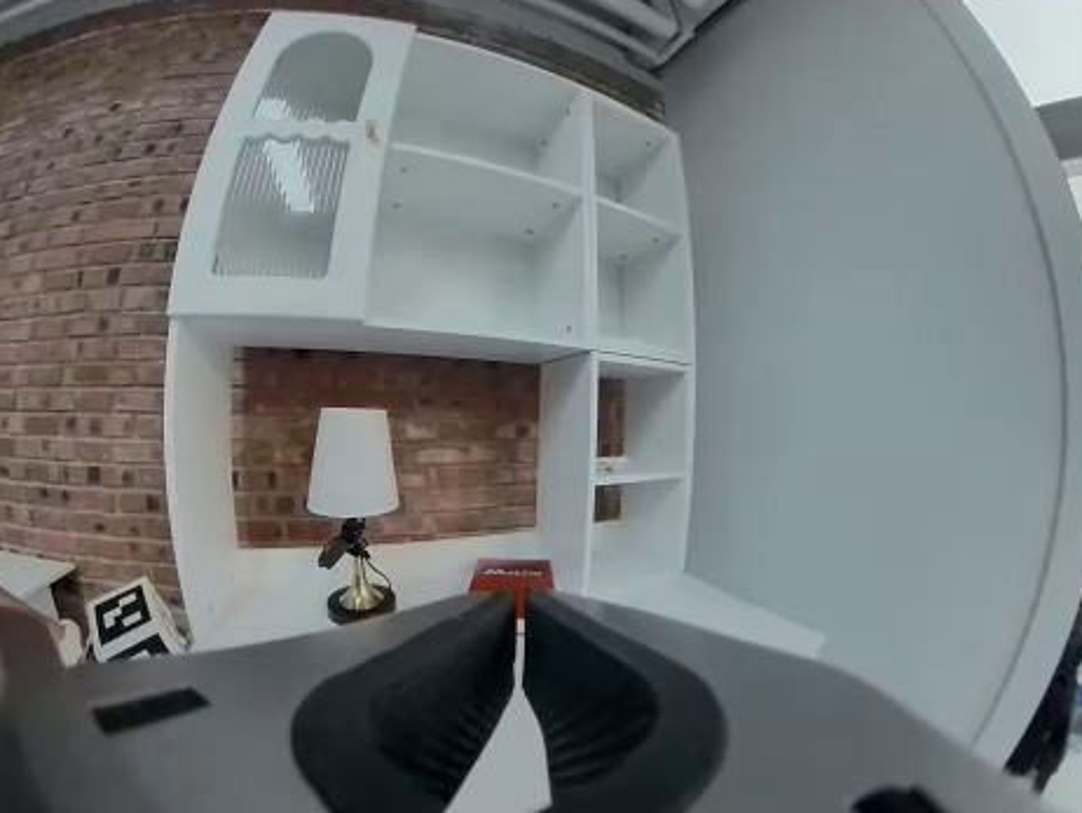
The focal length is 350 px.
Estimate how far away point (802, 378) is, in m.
0.792
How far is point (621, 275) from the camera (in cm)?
96.2
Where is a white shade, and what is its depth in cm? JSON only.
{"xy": [352, 458], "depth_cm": 53.8}
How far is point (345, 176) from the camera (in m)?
0.459
